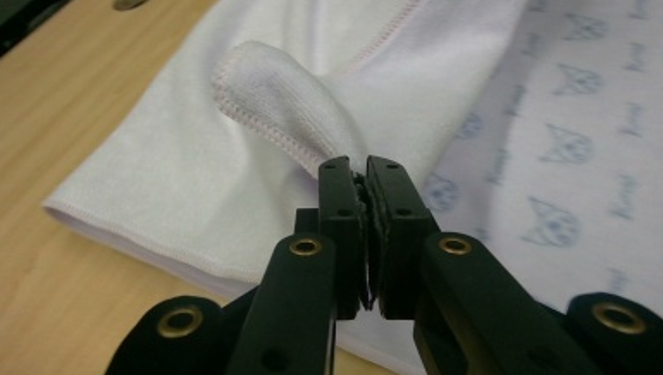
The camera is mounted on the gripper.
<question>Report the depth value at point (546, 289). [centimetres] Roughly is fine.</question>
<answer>Approximately 17 centimetres.</answer>
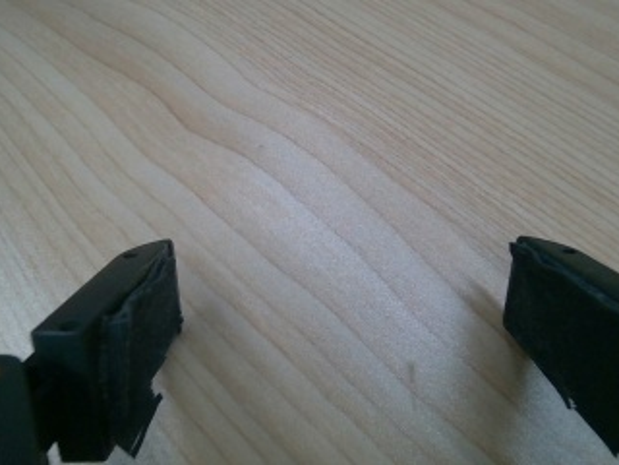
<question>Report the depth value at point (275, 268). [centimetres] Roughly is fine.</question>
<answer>Approximately 11 centimetres.</answer>
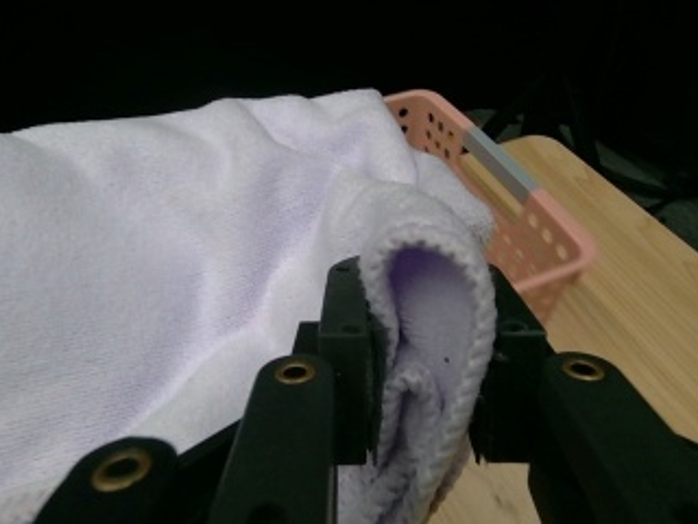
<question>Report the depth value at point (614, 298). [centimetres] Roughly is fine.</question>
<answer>Approximately 33 centimetres.</answer>
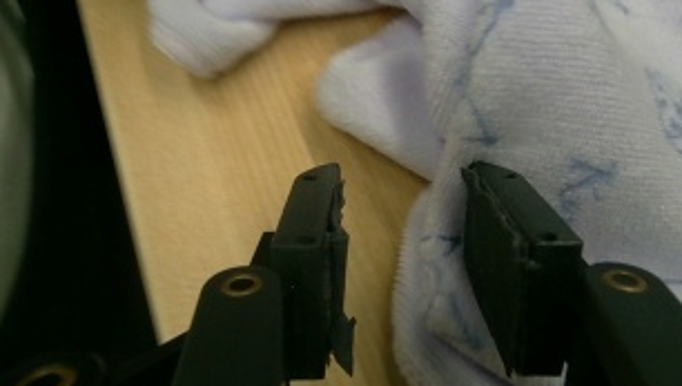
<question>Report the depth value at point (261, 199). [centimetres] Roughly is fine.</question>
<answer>Approximately 13 centimetres.</answer>
